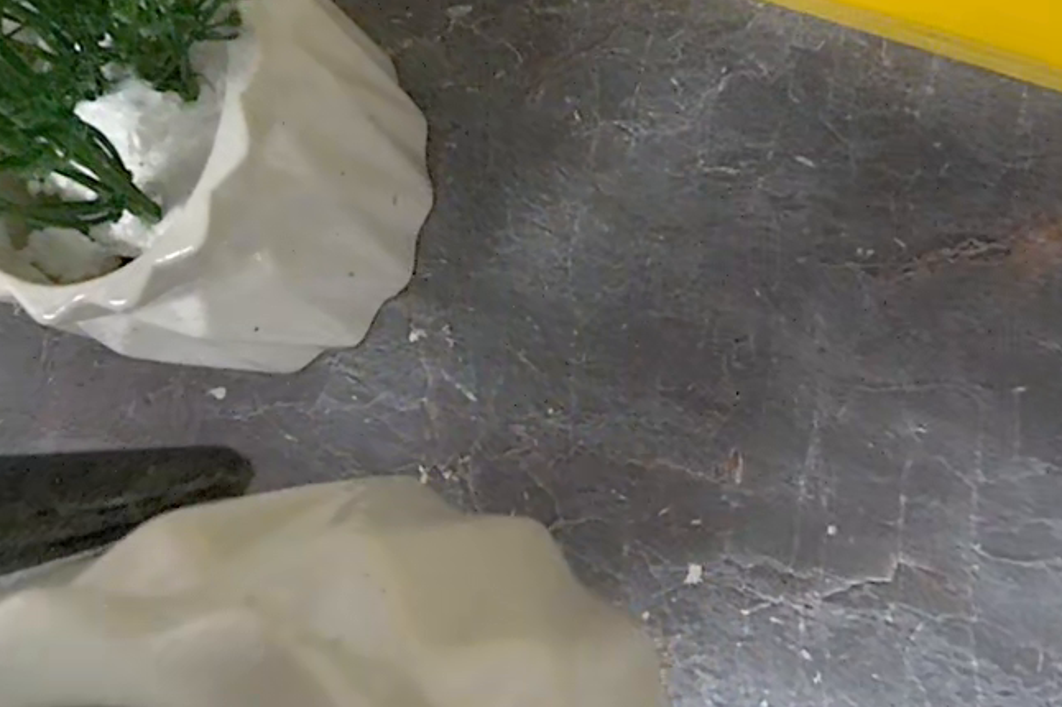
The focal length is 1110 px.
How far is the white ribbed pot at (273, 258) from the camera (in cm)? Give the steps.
Physical span ≈ 8.6 cm
Edges: (89, 336), (396, 82)
Span in pixels = √((396 - 89)² + (336 - 82)²) = 398 px
Depth = focal length · physical span / span in pixels = 1110 · 8.6 / 398 = 24.0 cm
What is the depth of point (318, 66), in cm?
23.3
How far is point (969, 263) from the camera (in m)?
0.245
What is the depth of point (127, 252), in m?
0.223
